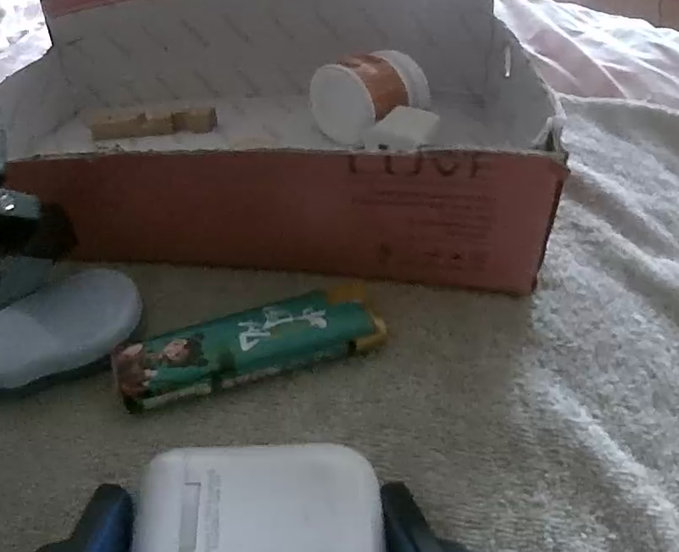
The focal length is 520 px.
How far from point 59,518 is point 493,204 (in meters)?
0.150

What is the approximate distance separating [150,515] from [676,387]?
15.7 centimetres

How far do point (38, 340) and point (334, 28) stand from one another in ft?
0.742

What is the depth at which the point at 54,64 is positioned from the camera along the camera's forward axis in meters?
0.290

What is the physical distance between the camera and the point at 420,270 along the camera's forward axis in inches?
6.67

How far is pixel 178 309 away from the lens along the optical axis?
0.548ft

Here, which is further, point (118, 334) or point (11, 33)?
point (11, 33)

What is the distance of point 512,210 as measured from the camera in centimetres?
15.1

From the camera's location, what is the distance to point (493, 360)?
0.490 ft

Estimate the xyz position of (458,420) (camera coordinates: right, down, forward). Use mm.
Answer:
(33, 37, 134)

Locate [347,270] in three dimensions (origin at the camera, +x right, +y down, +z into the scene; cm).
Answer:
(0.3, -0.2, 17.4)

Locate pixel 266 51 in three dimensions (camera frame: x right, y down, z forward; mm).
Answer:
(-38, -135, 287)

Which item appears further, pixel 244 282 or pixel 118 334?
pixel 244 282

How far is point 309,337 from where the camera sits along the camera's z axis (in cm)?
14.4

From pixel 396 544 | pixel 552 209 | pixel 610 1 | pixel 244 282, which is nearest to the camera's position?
pixel 396 544

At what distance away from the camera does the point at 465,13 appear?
0.251 metres

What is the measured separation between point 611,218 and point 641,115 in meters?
0.135

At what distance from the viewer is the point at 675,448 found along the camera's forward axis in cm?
12.3

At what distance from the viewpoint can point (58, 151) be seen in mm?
275

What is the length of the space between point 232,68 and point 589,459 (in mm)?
278

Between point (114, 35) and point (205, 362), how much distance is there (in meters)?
0.252

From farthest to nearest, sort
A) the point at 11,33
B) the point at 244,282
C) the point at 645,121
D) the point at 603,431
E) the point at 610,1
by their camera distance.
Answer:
1. the point at 610,1
2. the point at 11,33
3. the point at 645,121
4. the point at 244,282
5. the point at 603,431
